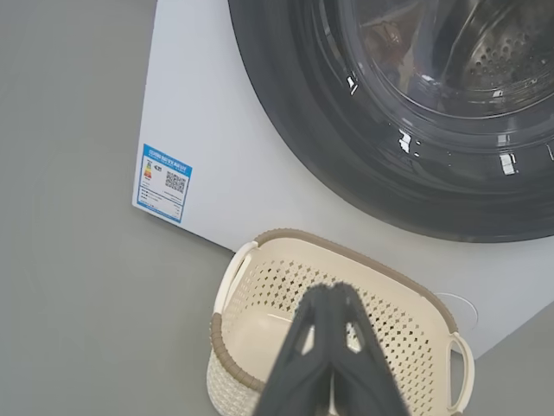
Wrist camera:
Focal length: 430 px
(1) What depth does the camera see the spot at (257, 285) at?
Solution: 0.528 m.
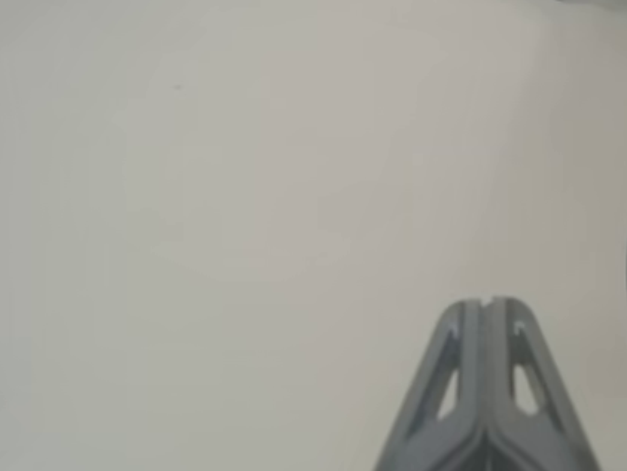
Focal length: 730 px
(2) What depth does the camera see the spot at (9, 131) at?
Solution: 0.788 m.
